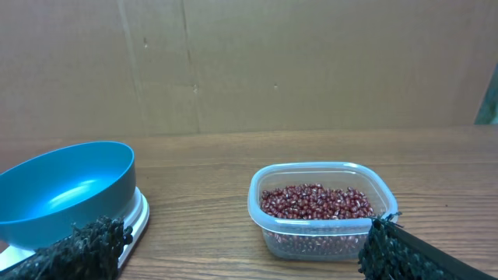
The bright-blue scoop near (71, 186): how far in front of the fingers, along the direction the hand points?
Approx. 234 mm.
Please find the distance between the scale near (14, 255) and the gripper's fingertips.
I estimate 358 mm.
What's the move from fingertips to the bowl near (299, 239), per gripper axis?
Head 54 mm right, 131 mm down and 121 mm forward.
Is the bright-blue scoop near (71, 186) on the gripper's right or left side?
Going by the photo, left.
